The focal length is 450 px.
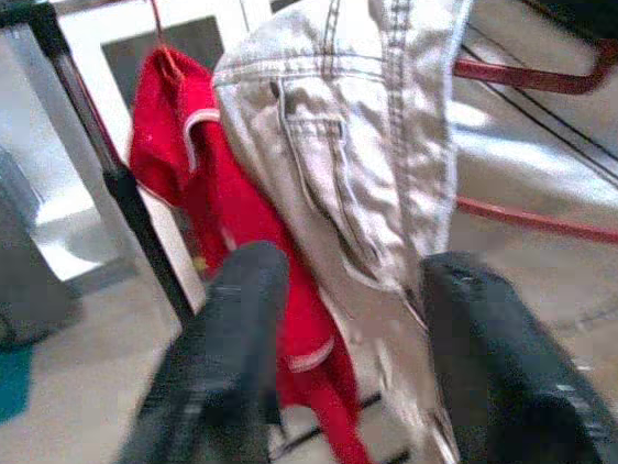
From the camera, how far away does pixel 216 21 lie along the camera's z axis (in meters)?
0.942

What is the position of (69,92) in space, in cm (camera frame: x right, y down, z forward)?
(-23.2, -13.5, 43.7)

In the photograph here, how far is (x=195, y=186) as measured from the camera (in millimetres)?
496

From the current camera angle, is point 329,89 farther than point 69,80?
No

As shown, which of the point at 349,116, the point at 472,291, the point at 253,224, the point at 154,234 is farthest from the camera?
the point at 154,234

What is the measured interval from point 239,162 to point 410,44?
0.195 metres

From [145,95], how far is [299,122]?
283 millimetres

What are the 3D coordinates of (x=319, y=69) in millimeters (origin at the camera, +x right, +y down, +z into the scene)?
(7, -103, 286)

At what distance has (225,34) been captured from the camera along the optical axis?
0.956 m

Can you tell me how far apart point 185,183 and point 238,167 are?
125 millimetres

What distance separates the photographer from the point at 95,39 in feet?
2.838

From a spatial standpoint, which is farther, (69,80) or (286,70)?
(69,80)

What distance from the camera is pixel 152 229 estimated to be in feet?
1.754

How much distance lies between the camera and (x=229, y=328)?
6.9cm

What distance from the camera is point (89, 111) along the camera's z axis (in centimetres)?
45.2

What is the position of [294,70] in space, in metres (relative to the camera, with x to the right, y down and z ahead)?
(-0.010, -0.108, 0.303)

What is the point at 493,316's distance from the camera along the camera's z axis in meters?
0.071

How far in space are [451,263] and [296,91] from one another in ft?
0.766

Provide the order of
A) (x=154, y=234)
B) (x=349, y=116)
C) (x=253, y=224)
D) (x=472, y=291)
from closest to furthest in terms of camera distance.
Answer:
1. (x=472, y=291)
2. (x=349, y=116)
3. (x=253, y=224)
4. (x=154, y=234)

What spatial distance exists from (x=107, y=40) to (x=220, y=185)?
2.129ft

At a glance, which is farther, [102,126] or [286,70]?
[102,126]

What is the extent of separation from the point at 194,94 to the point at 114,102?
1.867ft

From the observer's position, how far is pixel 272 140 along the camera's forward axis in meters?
0.343
